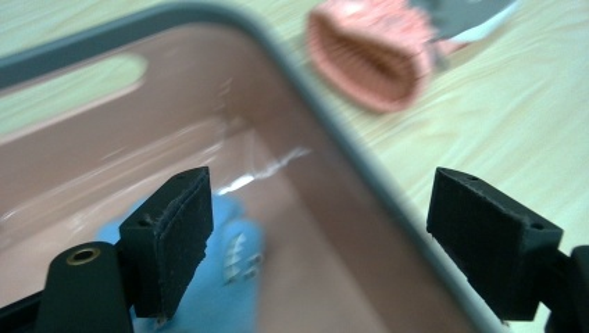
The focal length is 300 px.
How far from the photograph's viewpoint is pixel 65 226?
0.586 feet

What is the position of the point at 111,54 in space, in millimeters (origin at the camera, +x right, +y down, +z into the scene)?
(-83, -51, 136)

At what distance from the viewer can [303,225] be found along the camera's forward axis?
0.191 m

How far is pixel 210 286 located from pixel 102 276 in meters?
0.099

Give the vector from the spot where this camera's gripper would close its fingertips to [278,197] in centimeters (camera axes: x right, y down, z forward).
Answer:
(-2.0, 1.3, 8.3)

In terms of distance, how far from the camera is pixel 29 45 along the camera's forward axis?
231 mm

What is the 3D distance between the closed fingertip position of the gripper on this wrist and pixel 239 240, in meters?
0.062

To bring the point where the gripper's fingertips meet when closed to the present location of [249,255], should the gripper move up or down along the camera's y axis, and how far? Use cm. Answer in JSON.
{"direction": "down", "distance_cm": 3.8}

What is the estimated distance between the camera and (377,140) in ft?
0.729

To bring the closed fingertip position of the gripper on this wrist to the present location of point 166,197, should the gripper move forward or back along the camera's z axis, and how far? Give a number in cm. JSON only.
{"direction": "back", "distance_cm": 3.8}

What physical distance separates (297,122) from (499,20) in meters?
0.232

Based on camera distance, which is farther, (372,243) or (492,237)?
(372,243)

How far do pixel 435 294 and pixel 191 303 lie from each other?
109 millimetres

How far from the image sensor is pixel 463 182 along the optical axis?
0.272ft

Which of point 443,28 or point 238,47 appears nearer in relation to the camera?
point 238,47

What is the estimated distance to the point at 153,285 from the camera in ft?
0.215

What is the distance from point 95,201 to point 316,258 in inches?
5.53

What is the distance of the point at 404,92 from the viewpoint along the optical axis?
202 millimetres

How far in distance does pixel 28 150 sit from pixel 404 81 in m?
0.216

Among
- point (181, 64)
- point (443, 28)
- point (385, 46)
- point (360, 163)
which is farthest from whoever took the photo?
point (443, 28)

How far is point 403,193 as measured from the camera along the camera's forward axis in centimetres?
20.8

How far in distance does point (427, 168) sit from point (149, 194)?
190 millimetres

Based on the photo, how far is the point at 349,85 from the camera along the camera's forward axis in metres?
0.225

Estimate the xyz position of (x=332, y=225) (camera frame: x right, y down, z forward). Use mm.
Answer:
(22, 34, 174)

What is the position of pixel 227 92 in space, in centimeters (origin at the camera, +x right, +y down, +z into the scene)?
(-4.2, -4.6, 18.6)

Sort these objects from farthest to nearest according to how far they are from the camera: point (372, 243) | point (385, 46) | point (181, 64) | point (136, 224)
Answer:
point (385, 46) → point (181, 64) → point (372, 243) → point (136, 224)

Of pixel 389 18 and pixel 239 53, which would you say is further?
pixel 389 18
